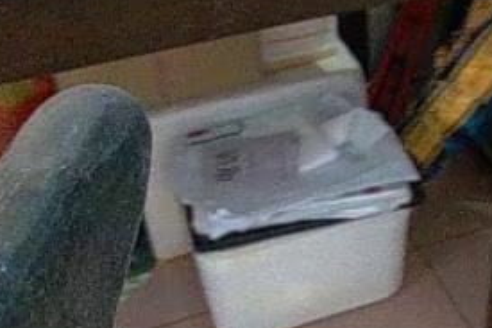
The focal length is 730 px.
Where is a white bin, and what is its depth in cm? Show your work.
Pixel: (281, 284)
Endpoints: (208, 299), (403, 259)
Span in the image = √((403 − 208)² + (299 − 259)²) = 199 px
True span ≈ 28.6 cm
Depth = focal length × true span / span in the image = 730 × 28.6 / 199 = 104.9 cm
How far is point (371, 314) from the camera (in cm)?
109.3
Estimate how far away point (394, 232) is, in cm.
103.2
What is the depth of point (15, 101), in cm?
106.6
